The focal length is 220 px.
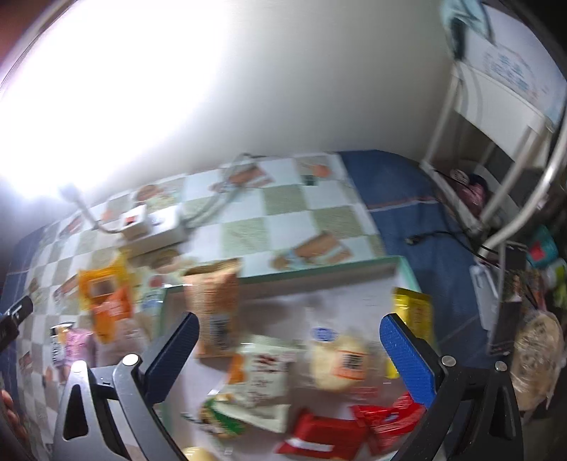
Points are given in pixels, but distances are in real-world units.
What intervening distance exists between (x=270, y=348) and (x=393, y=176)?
36.7 cm

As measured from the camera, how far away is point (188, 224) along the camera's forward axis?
30.2 cm

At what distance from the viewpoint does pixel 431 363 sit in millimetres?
60

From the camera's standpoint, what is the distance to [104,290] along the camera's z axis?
20.7 cm

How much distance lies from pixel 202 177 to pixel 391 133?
1.296ft

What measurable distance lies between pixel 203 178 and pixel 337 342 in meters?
0.330

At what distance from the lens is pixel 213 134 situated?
0.324 meters

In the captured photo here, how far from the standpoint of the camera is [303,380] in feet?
0.558

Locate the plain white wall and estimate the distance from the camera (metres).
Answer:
[283, 88], 0.285 metres

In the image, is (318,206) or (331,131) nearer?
(318,206)

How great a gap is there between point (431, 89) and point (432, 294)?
0.419 metres

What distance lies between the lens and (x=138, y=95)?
0.729 feet

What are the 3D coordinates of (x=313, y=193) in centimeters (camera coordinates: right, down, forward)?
(4.1, -8.9, 33.5)

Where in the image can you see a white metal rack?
(496, 149)

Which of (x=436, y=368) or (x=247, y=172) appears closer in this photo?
(x=436, y=368)

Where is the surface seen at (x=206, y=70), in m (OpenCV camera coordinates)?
(-0.123, -0.273, 0.230)

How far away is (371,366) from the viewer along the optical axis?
163mm

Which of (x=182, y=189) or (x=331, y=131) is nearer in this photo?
(x=182, y=189)

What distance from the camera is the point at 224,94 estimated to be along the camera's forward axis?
0.272 meters
